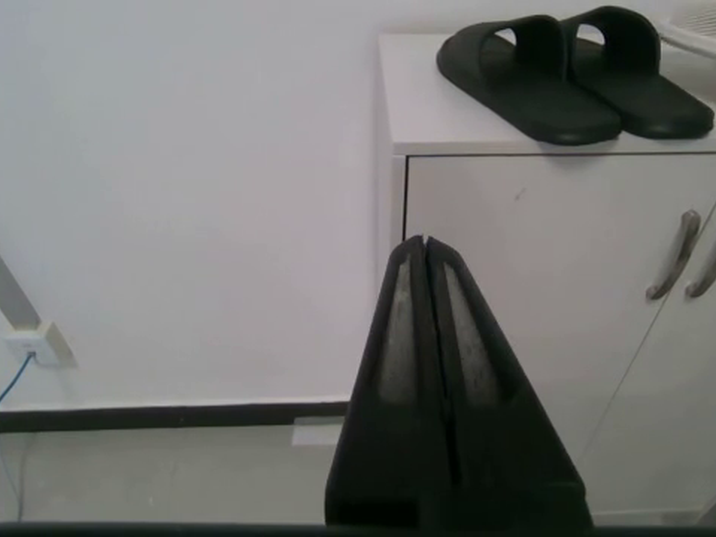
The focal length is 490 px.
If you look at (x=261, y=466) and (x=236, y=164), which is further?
(x=261, y=466)

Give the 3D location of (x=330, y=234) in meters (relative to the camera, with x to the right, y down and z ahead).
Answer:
(-0.042, -0.051, 0.744)

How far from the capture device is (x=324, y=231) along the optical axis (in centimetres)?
74.0

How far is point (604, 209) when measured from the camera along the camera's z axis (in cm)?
38.2

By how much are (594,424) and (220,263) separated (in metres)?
0.582

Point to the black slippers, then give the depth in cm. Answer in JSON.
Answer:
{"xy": [575, 75], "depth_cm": 40.2}

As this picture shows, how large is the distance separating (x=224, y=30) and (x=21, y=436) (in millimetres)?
946

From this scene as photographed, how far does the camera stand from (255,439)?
102.5 cm

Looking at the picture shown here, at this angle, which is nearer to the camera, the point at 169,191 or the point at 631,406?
the point at 631,406

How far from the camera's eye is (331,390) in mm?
988

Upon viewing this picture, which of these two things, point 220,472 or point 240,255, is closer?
point 240,255

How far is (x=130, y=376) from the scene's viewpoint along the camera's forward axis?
0.943m

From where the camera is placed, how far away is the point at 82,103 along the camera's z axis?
24.25 inches

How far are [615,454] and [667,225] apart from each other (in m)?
0.399

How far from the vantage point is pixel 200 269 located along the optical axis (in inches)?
30.83

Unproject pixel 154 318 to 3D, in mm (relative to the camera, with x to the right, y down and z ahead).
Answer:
(-347, 85, 847)

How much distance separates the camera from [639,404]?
56.9cm

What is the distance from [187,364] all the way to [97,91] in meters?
0.508
